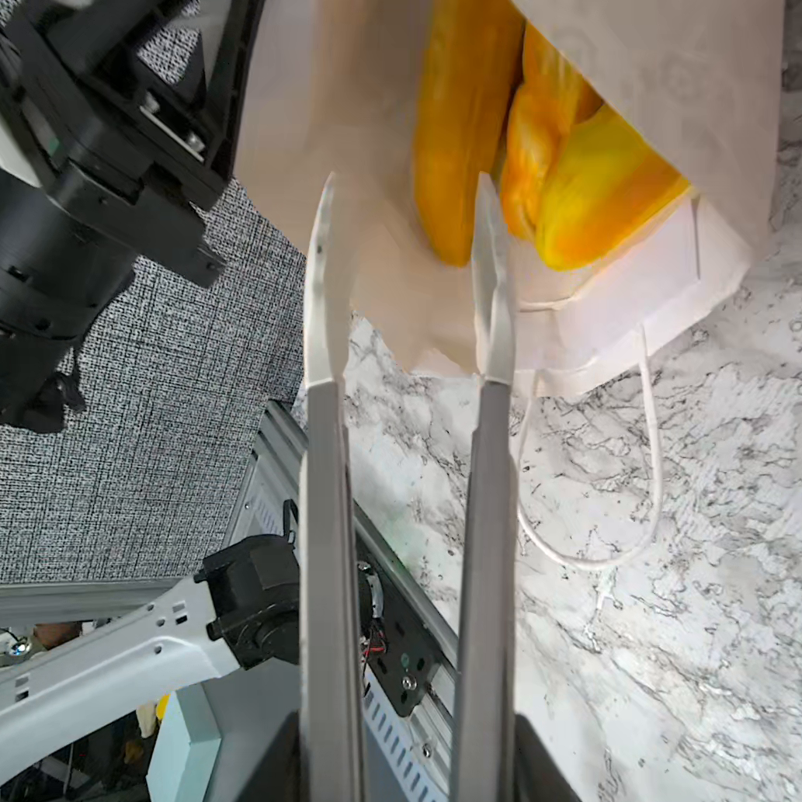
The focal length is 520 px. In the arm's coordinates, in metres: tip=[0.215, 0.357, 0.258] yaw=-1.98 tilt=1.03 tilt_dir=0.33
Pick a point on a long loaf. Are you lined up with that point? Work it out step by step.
Long loaf: at (455, 121)
Where the gripper would land if it went straight down: (780, 634)
Error right in the image ≈ -0.062 m
Error up in the image ≈ 0.221 m
Image right, in the arm's axes = (cos(yaw), sin(yaw)) = (cos(-1.98), sin(-1.98)) = (-0.398, -0.917)
Image up, in the arm's axes = (-sin(yaw), cos(yaw)) = (0.917, -0.398)
Move = error right · image right + error up · image up = -0.062 · (-0.398, -0.917) + 0.221 · (0.917, -0.398) = (0.227, -0.031) m
Goal = tip + move = (0.215, 0.357) + (0.227, -0.031) = (0.442, 0.326) m
Distance to move = √(0.227² + (-0.031)²) = 0.229 m
Lined up (within 0.02 m)? 0.229 ≥ 0.02, so no
